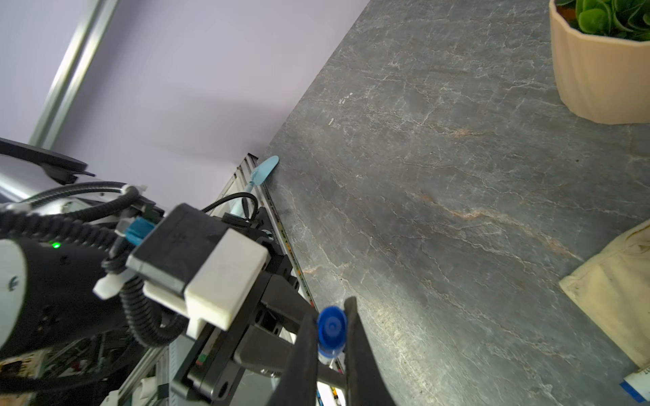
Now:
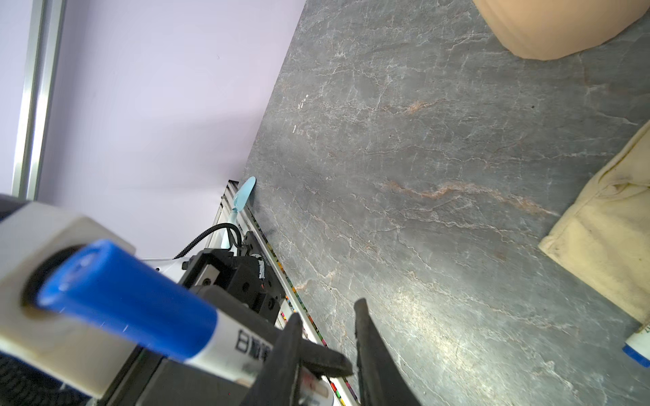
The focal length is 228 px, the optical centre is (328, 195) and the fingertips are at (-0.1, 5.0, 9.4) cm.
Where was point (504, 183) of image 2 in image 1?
[536, 221]
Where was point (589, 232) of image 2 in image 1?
[609, 280]
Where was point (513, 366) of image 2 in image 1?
[513, 382]
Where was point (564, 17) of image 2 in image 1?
[638, 89]
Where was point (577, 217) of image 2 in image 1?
[601, 265]
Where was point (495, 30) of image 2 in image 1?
[563, 84]
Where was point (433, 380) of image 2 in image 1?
[431, 381]
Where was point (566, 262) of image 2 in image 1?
[582, 302]
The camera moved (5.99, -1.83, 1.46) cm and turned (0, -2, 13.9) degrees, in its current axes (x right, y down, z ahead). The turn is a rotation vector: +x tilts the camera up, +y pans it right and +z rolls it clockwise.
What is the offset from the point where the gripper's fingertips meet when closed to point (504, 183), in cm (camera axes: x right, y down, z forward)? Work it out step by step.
Match in image 1: (536, 221)
Lens distortion: small
Corrected for the turn = (536, 221) rotated by (0, 2, -13.9) degrees = (551, 168)
Shift in x = 551 - 504 = 47 px
Pixels from centre = 551 - 328 = 223 px
Depth = (focal length × move right - pixels from centre × move ahead) / shift = (228 × 5.99 - 223 × 1.46) / 47 = (1365.72 - 325.58) / 47 = 1040.14 / 47 = 22.1 cm
Right of the camera = (x - centre x) × depth / focal length = (504 - 328) × 22.1 / 228 = 17.1 cm
Down from the camera = (y - centre y) × depth / focal length = (183 - 195) × 22.1 / 228 = -1.2 cm
Offset = (right, down, depth) - fingertips = (17.1, -1.2, 22.1) - (-0.1, 5.0, 9.4) = (17.2, -6.2, 12.7) cm
Between the fingers? no
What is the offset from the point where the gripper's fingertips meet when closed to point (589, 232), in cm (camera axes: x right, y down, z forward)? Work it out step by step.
Match in image 1: (609, 280)
Lens distortion: small
Corrected for the turn = (609, 280) rotated by (0, 2, -13.9) degrees = (643, 210)
Shift in x = 643 - 589 = 54 px
Pixels from centre = 643 - 328 = 315 px
Depth = (focal length × move right - pixels from centre × move ahead) / shift = (228 × 5.99 - 315 × 1.46) / 54 = (1365.72 - 459.9) / 54 = 905.82 / 54 = 16.8 cm
Right of the camera = (x - centre x) × depth / focal length = (589 - 328) × 16.8 / 228 = 19.2 cm
Down from the camera = (y - centre y) × depth / focal length = (232 - 195) × 16.8 / 228 = 2.7 cm
Offset = (right, down, depth) - fingertips = (19.2, 2.7, 16.8) - (-0.1, 5.0, 9.4) = (19.3, -2.3, 7.4) cm
Between the fingers? no
